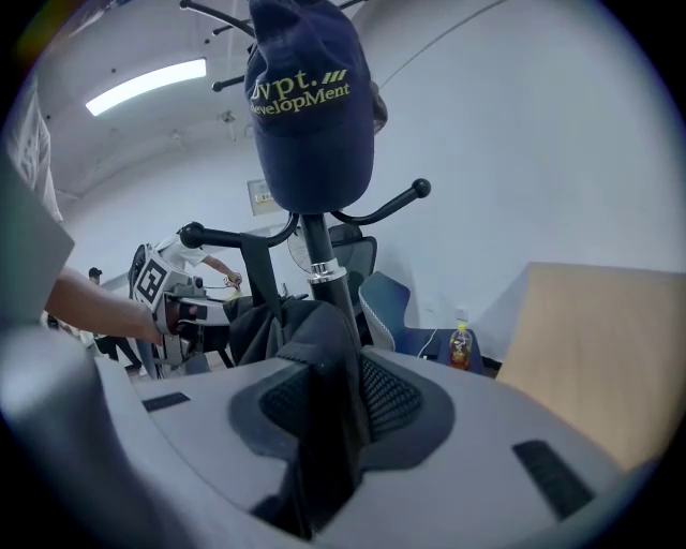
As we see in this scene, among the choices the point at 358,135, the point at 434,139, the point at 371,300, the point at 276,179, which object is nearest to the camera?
the point at 358,135

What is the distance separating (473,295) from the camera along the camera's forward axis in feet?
2.76

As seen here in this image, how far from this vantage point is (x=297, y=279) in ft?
8.29

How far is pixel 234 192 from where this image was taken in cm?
197.4

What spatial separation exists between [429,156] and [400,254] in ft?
2.48

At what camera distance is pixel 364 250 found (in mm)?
1133

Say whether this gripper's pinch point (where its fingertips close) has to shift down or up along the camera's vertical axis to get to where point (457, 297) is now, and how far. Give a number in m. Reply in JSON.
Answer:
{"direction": "down", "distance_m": 0.120}

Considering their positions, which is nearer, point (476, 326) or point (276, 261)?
point (476, 326)

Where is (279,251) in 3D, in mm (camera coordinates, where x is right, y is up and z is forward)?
(-992, 309, 2372)

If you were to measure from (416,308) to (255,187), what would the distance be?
2.65m

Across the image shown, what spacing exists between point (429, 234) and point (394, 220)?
0.32m

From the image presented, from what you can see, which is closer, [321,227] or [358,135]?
[358,135]

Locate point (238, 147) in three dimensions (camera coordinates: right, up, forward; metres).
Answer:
(-1.645, 1.939, 1.889)

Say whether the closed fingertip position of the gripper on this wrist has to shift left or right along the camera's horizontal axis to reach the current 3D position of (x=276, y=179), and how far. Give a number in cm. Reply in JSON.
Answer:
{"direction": "left", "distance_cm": 6.1}

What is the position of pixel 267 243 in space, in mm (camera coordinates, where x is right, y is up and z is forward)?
(-74, 27, 147)

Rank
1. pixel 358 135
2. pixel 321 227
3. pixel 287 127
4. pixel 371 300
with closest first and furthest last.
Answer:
pixel 287 127 → pixel 358 135 → pixel 321 227 → pixel 371 300

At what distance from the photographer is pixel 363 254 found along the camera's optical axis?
1.14m

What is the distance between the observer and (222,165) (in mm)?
1822

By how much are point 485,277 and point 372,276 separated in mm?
669

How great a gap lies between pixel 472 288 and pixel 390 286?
0.55m

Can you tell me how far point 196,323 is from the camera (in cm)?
17.0

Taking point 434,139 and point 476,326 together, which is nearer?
point 434,139

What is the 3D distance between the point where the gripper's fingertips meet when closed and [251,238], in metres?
0.12

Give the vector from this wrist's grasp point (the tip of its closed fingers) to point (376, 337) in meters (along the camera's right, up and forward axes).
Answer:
(0.129, -0.192, 0.466)

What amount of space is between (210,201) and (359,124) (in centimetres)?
271.3

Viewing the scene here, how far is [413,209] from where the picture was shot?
3.483ft

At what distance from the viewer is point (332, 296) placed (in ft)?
0.67
